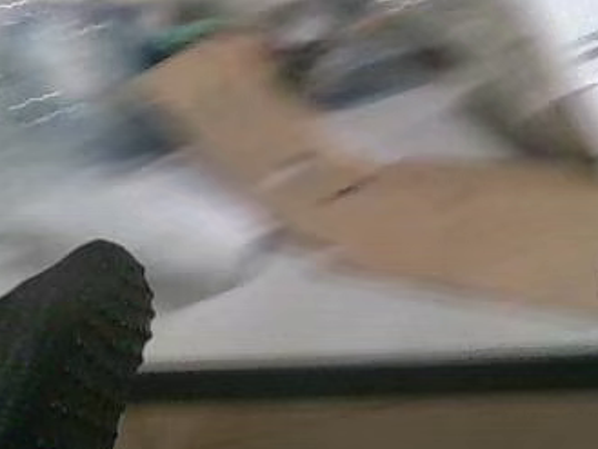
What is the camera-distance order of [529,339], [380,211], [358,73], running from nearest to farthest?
[529,339]
[380,211]
[358,73]

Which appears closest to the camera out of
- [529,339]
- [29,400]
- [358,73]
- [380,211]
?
[29,400]

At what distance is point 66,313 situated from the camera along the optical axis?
77 millimetres

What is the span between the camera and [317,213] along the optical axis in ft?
0.737

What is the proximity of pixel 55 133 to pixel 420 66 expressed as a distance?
0.141 meters

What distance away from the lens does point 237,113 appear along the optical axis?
0.785ft

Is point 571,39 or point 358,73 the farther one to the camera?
point 358,73

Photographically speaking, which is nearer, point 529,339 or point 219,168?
point 529,339

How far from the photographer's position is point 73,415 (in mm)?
76

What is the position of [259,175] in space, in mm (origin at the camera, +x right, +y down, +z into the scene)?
(-12, -15, 230)

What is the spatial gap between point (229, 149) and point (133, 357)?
13.9 centimetres

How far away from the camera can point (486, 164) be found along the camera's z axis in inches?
9.35

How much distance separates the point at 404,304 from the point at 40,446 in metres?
0.134

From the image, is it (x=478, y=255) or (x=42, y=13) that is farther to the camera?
(x=42, y=13)

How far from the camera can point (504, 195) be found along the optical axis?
215 mm

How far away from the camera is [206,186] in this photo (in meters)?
0.222

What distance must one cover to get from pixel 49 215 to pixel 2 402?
0.158m

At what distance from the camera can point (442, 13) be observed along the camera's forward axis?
0.280 meters

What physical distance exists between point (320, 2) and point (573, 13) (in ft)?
0.344

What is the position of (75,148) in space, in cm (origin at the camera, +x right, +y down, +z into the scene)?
(-7.0, -2.4, 23.3)

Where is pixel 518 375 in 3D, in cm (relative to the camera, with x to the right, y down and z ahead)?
(5.3, 3.6, 17.7)

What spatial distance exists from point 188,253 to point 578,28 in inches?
5.12

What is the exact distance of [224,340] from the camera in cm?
19.3
